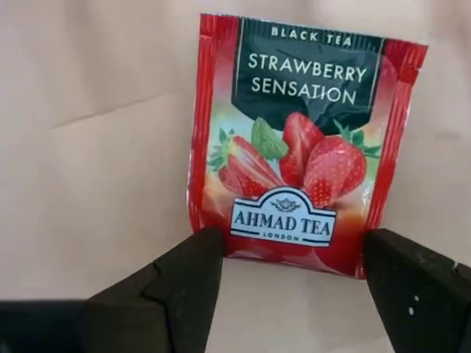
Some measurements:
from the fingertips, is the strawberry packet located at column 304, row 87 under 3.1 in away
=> yes
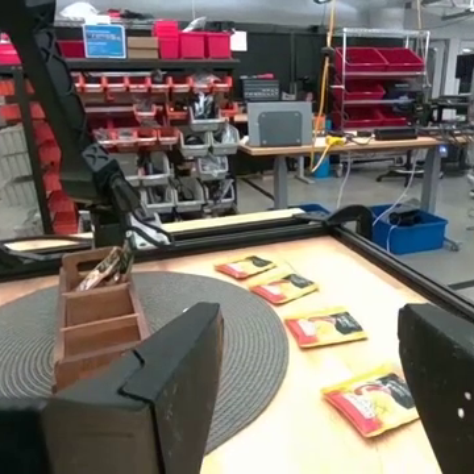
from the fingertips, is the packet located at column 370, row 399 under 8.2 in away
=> no
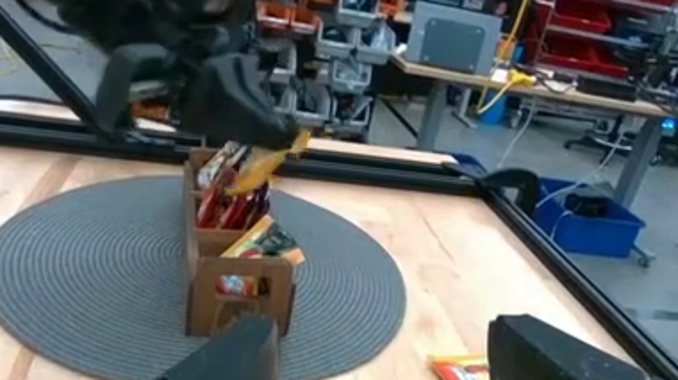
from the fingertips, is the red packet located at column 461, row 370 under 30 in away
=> yes
